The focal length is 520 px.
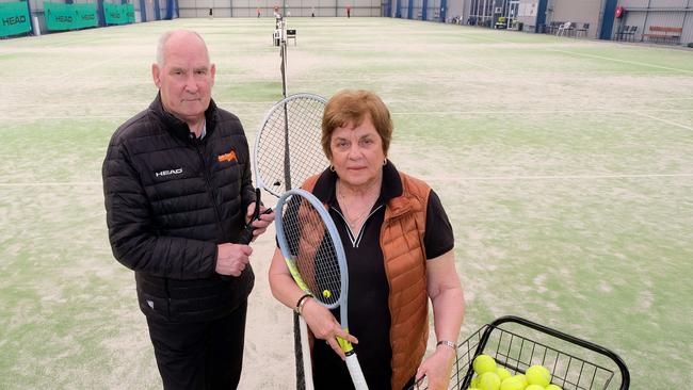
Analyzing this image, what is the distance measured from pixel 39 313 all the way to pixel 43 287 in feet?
1.43

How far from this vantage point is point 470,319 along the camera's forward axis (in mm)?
3684

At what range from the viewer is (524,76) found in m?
15.7

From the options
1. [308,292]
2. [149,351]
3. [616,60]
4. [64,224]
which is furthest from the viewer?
[616,60]

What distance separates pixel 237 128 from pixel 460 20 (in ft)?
170

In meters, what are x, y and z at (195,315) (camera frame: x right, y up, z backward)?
(-0.68, -0.55, -2.33)

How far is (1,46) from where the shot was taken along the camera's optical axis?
79.8 feet

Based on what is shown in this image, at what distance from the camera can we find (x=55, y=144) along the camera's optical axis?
8305mm

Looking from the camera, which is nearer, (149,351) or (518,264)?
(149,351)

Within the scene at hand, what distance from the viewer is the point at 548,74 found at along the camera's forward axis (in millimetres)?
16109

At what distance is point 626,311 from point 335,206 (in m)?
2.89

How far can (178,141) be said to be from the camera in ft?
7.22

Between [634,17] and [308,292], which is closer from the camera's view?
[308,292]

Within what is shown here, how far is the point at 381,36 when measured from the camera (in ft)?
105

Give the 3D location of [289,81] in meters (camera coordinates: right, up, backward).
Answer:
(-1.56, 3.10, -14.09)

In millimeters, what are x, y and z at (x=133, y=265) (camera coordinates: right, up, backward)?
(-888, -296, -2154)

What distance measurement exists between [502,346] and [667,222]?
3.16 m

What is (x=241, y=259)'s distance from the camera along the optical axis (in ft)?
7.18

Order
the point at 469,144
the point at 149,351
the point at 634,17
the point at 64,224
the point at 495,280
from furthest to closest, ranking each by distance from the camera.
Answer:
the point at 634,17, the point at 469,144, the point at 64,224, the point at 495,280, the point at 149,351

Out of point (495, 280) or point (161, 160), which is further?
point (495, 280)

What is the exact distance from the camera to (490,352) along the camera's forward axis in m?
3.34

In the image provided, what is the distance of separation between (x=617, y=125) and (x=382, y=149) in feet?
30.2

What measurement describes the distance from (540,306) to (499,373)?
171 cm
